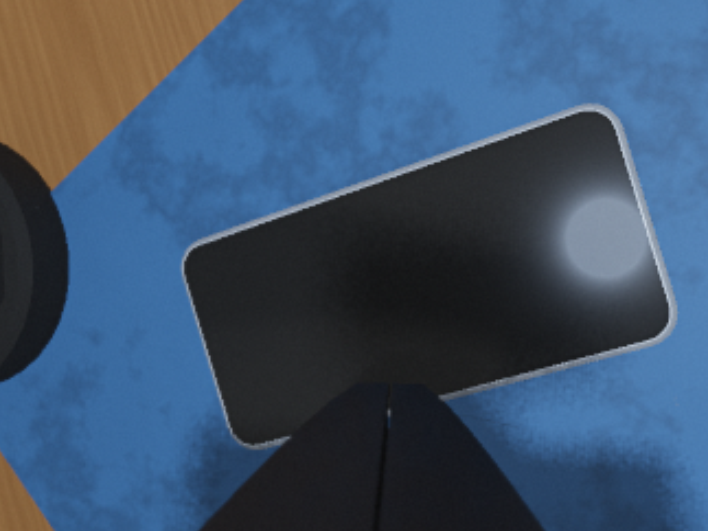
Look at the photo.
How far from the camera would you say the spot at (533, 422) is?
=> Roughly 9.4 inches.
camera to the phone at (435, 277) distance pls
=> Roughly 9.4 inches.
Please report the distance between the lens and the spot at (246, 275).
=> Roughly 10.2 inches.
Ranking the spot at (571, 40) and the spot at (136, 507) by distance from the camera, which comes out farther?
=> The spot at (136, 507).
At what distance from the camera does the spot at (555, 53) appear?
=> Roughly 9.1 inches.
Please report the distance between the lens and the spot at (358, 209).
=> Roughly 9.7 inches.
Estimate the distance from the camera to the spot at (242, 231).
=> Roughly 10.2 inches.
